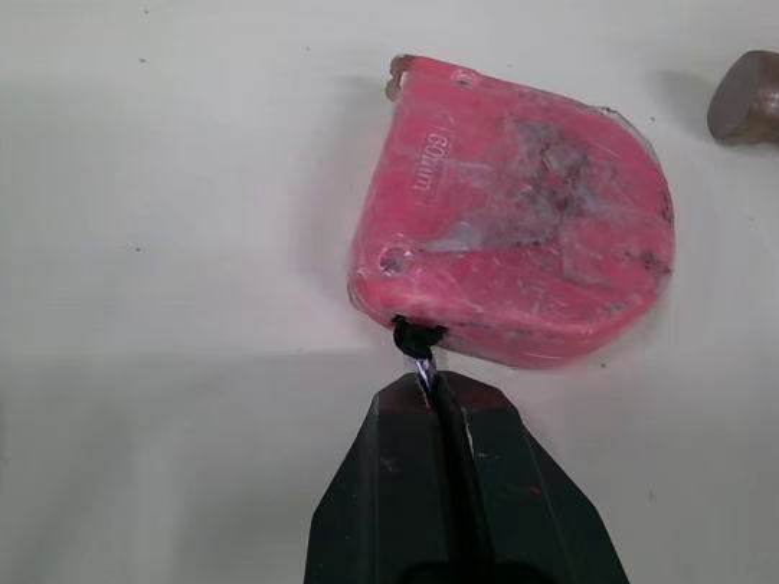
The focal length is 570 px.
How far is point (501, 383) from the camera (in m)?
0.10
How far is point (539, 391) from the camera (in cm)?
9.9
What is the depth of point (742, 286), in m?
0.11
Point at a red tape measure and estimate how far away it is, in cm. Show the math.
Position in the image: (519, 265)
Edges: (371, 185), (671, 267)
Size in pixels = √((671 − 371)² + (267 − 185)²) = 311 px
True size ≈ 5.3 cm
Distance from the camera = focal length × true size / size in pixels = 570 × 5.3 / 311 = 9.7 cm
